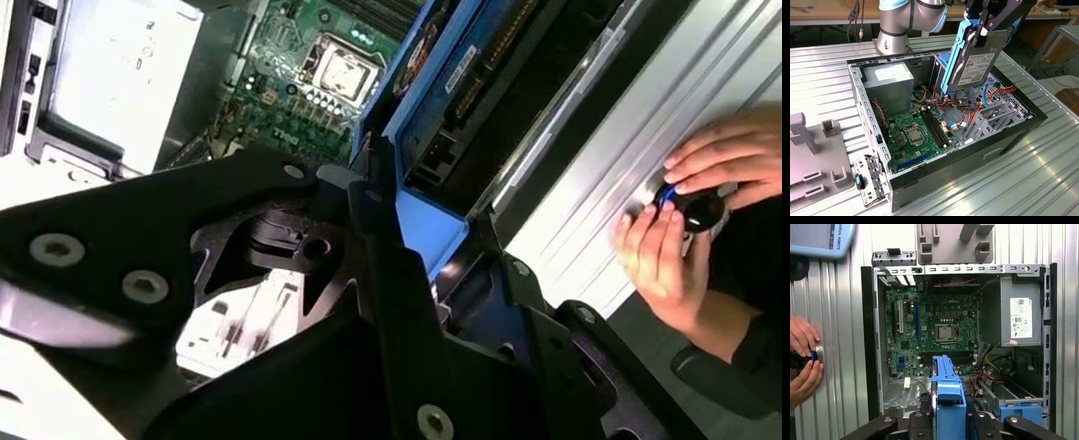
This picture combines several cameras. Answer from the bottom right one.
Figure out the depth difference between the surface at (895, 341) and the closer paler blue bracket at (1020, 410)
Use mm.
Around 125 millimeters deeper.

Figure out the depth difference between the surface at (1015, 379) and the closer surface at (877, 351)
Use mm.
Around 159 millimeters deeper.

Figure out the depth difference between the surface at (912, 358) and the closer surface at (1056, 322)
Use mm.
Around 149 millimeters deeper.

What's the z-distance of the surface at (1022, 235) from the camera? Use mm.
It's about 494 millimeters away.

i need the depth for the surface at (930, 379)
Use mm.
496 millimeters, roughly.

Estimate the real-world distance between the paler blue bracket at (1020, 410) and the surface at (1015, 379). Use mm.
I'd say 156 millimeters.

